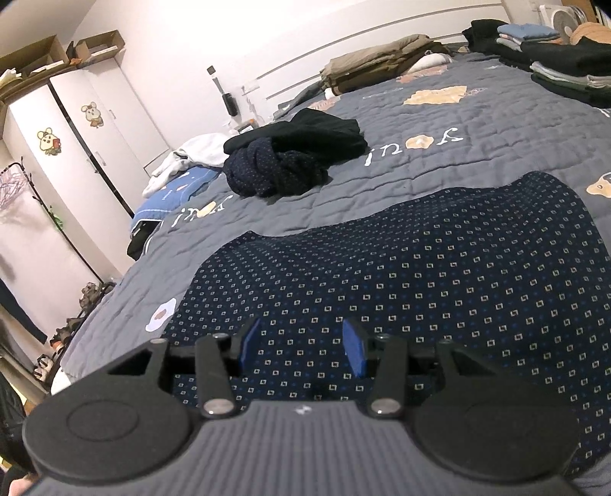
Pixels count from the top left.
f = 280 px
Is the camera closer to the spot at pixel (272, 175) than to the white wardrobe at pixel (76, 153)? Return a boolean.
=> True
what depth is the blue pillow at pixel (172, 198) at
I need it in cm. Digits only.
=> 99.0
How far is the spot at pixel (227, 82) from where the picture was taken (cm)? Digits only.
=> 173.9
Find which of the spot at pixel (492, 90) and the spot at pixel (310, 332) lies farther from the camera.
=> spot at pixel (492, 90)
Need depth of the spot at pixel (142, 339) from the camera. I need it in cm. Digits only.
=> 38.7
